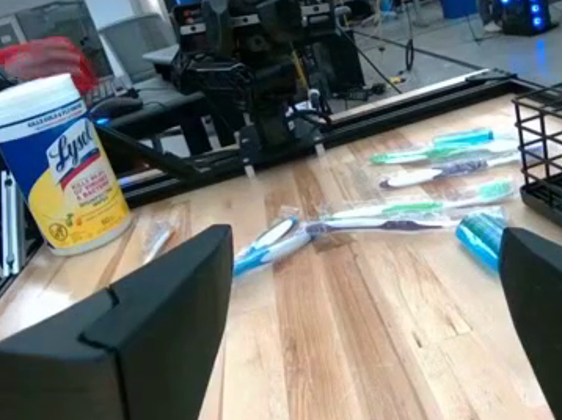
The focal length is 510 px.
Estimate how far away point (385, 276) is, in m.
0.42
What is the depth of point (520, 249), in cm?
9.6
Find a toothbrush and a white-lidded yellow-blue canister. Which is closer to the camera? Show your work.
Toothbrush: at (495, 190), depth ≈ 50.4 cm
White-lidded yellow-blue canister: at (41, 127), depth ≈ 58.9 cm
Comparison: 50.4 < 58.9
Closer to the camera: toothbrush
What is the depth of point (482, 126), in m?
0.68
